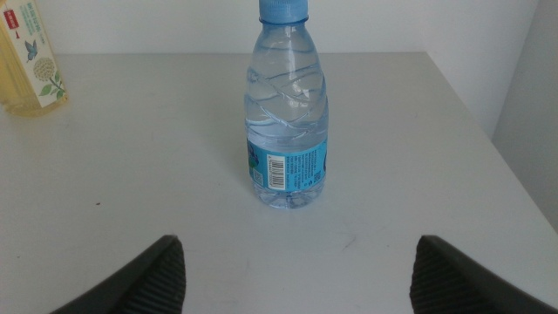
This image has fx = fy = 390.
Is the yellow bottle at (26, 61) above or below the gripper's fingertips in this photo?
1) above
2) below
1
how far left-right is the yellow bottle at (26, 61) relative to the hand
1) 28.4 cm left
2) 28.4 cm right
1
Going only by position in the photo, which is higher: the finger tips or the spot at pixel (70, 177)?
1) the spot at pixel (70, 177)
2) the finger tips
1
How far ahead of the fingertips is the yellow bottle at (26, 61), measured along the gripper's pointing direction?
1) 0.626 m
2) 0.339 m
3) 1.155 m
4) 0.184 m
2
